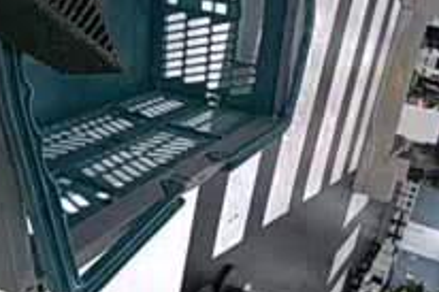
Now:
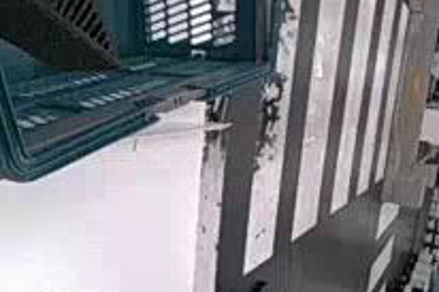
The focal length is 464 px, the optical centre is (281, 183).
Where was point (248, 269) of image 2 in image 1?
[218, 252]
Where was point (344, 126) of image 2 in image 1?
[325, 117]
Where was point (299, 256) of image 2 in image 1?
[268, 241]
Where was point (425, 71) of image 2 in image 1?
[409, 66]
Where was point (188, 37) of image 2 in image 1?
[205, 80]
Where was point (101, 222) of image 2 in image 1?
hidden
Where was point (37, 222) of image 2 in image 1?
hidden
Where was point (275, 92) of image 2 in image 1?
hidden
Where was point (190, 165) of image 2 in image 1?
hidden
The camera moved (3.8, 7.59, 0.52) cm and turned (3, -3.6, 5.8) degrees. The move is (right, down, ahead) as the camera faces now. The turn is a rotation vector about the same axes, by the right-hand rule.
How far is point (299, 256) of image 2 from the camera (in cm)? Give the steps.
Match in image 1: (268, 241)
Lens distortion: small
With the camera's turn undone = (268, 241) rotated by (-3, 3.6, -5.8) degrees = (304, 265)
Disparity in y = 265 − 256 = 9 px, too small to triangulate
Estimated depth ≈ 359.2 cm
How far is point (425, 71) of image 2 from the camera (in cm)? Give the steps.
Match in image 1: (409, 66)
Lens distortion: small
With the camera's turn undone = (409, 66) rotated by (-3, 3.6, -5.8) degrees = (428, 76)
Disparity in y = 76 − 71 = 5 px, too small to triangulate
Estimated depth ≈ 729.2 cm
